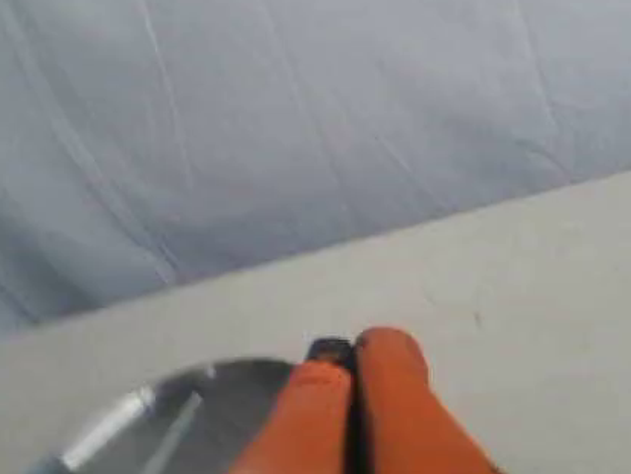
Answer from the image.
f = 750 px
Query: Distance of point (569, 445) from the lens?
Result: 40.1 cm
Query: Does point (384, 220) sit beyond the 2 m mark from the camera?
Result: no
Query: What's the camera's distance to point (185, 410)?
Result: 57.3 cm
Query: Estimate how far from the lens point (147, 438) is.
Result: 56.4 cm
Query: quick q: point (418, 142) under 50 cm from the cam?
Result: no
